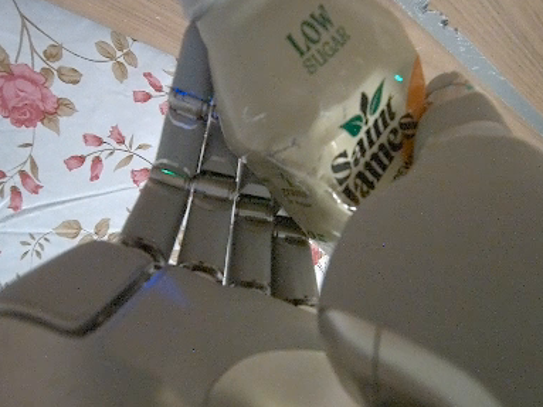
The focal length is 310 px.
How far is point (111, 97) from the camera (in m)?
0.343
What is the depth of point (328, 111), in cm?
8.8
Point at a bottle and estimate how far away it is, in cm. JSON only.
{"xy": [305, 75], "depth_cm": 8.8}
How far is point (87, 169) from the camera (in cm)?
34.0
